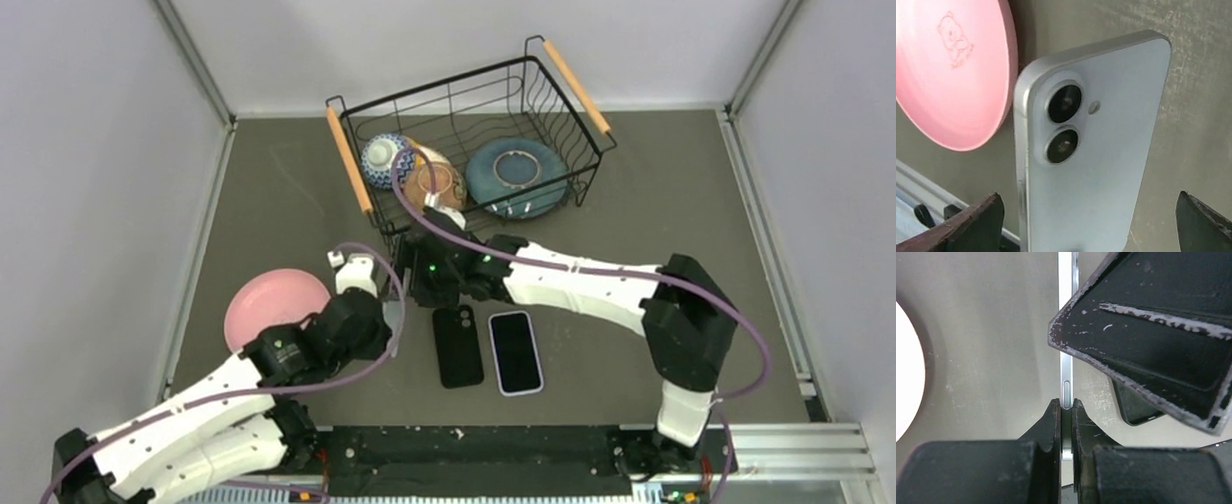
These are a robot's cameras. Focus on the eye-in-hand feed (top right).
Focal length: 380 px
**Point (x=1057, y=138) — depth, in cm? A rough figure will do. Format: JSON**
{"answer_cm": 13}

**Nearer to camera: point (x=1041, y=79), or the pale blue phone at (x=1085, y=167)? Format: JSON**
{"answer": "point (x=1041, y=79)"}

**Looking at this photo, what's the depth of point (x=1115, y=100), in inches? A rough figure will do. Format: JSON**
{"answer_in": 6}

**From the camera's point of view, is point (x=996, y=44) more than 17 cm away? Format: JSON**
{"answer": true}

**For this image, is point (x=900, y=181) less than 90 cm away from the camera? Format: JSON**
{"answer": true}

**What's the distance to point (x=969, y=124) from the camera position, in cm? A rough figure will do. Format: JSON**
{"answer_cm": 36}

